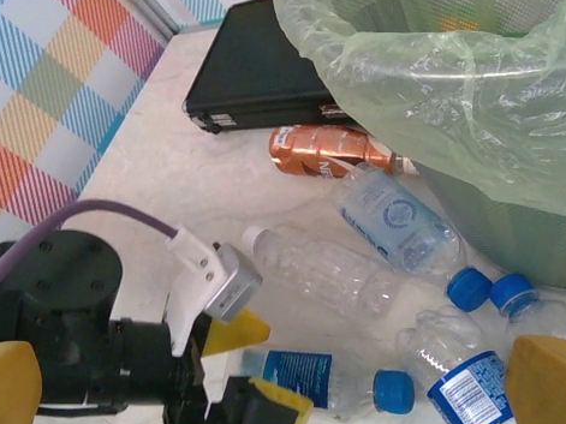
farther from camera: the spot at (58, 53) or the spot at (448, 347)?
The spot at (58, 53).

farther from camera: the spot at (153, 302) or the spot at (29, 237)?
The spot at (153, 302).

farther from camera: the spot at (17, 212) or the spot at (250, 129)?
The spot at (17, 212).

